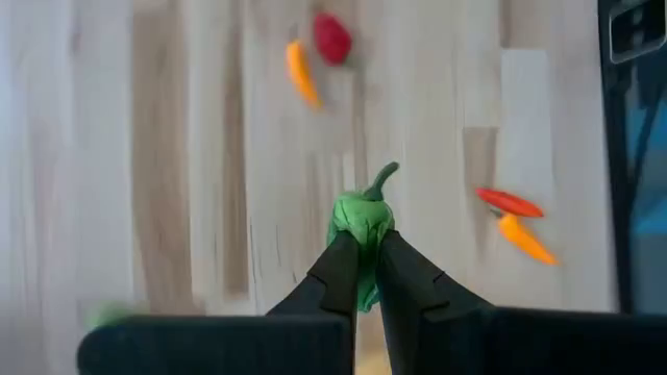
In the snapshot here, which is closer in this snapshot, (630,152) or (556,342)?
(556,342)

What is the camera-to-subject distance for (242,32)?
270mm

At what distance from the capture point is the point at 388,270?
0.079m

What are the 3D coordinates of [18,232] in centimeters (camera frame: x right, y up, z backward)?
(-24.0, -3.2, -25.2)

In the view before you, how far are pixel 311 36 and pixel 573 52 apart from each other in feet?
0.762

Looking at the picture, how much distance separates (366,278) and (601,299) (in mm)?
313

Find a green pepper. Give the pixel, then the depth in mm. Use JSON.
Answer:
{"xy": [362, 221], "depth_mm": 103}

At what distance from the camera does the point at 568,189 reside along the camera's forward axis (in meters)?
0.294

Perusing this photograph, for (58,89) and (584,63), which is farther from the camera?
(584,63)

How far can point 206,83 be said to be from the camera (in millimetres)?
267

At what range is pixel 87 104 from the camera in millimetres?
258

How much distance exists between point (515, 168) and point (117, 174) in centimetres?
32.6

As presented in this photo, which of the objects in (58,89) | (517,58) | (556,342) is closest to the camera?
(556,342)

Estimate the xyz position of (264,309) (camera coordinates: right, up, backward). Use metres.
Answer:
(-0.057, -0.096, -0.269)

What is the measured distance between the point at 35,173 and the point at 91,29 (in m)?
0.119

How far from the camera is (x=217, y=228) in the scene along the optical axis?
266mm

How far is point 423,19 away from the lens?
284 millimetres

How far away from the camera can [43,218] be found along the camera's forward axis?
0.834 ft
